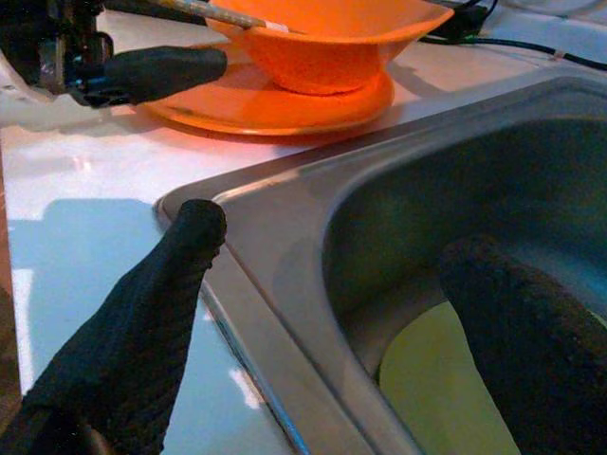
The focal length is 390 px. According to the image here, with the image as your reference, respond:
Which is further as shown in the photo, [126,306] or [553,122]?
[553,122]

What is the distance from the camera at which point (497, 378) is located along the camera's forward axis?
8.0 centimetres

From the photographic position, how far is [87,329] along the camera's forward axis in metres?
0.063

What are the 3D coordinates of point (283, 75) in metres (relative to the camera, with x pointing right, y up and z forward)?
(-0.016, 0.116, 0.296)

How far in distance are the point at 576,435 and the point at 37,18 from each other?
258 millimetres

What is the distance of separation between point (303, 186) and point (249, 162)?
45 mm

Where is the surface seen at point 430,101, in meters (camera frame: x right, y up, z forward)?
(0.112, 0.108, 0.336)

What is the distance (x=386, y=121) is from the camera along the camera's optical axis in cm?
30.0

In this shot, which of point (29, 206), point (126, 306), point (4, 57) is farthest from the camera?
point (29, 206)

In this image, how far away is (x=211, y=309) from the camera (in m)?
0.160

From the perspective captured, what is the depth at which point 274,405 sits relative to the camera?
128 millimetres

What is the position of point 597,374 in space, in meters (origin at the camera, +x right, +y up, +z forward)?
(0.045, -0.023, 0.058)

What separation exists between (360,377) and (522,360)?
0.084 m

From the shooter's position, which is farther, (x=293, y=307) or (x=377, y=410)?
(x=293, y=307)

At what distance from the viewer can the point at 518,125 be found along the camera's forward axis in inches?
12.40

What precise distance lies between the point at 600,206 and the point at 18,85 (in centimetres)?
44.3

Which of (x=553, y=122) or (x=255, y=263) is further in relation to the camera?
(x=553, y=122)

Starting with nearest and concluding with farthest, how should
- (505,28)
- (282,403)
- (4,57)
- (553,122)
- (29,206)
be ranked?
(282,403) → (4,57) → (29,206) → (553,122) → (505,28)

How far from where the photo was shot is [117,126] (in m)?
0.287

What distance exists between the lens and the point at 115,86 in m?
0.211

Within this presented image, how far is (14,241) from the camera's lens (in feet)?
0.642

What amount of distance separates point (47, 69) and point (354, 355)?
0.695ft

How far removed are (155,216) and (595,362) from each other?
0.633ft
